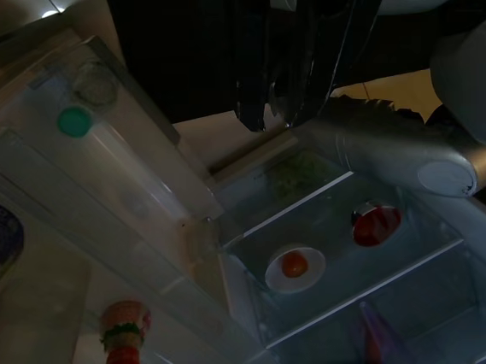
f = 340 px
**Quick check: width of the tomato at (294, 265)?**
6.2 centimeters.

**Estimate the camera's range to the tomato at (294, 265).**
77.4 centimeters.

